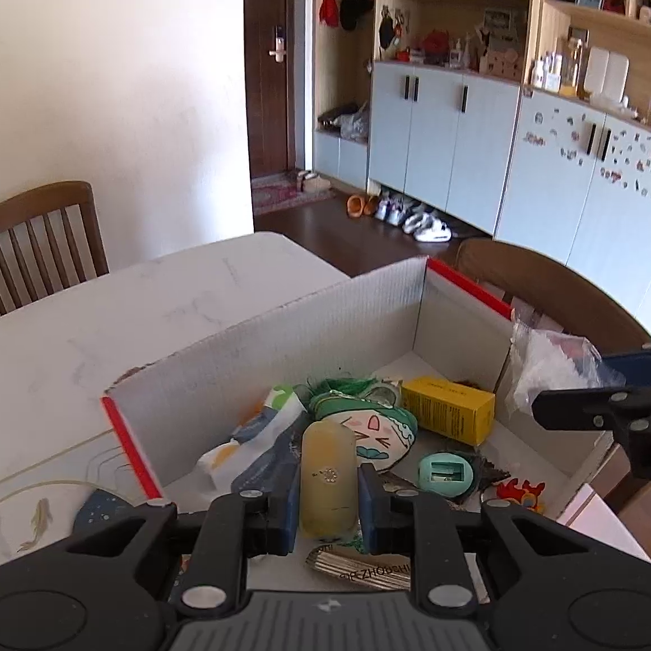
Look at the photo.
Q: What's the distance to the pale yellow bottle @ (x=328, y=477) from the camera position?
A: About 14.4 centimetres.
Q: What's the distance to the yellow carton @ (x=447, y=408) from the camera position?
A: About 30.2 centimetres.
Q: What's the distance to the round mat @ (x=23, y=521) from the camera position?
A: About 26.4 centimetres.
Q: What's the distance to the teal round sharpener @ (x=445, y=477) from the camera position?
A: About 27.3 centimetres.
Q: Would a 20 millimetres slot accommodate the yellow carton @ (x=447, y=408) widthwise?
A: No.
